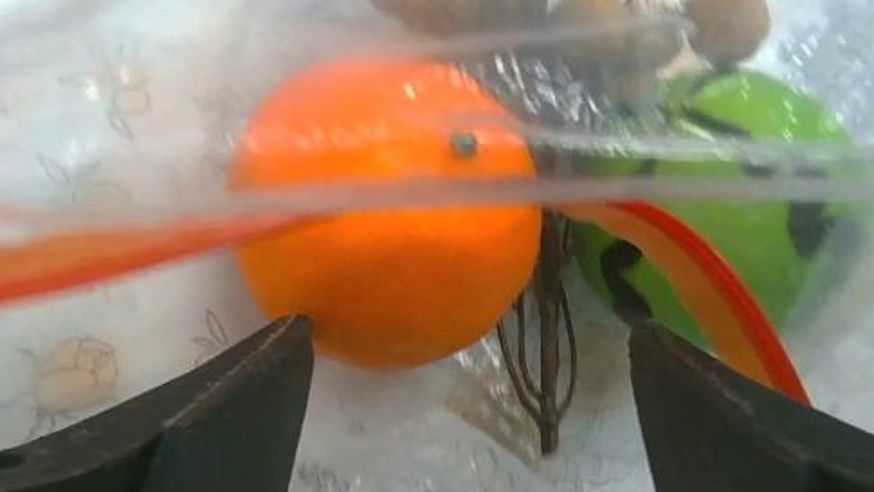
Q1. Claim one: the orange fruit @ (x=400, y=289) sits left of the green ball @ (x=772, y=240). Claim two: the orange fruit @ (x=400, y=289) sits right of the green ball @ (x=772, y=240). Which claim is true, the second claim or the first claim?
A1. the first claim

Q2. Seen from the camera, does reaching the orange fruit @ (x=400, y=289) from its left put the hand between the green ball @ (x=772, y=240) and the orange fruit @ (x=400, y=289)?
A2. no

